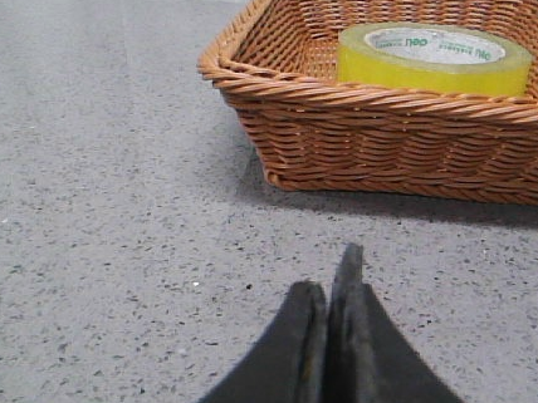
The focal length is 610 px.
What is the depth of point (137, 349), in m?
0.21
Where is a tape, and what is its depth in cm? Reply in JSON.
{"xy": [456, 70], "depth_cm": 31.1}
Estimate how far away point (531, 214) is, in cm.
31.7
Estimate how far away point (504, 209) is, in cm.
32.0
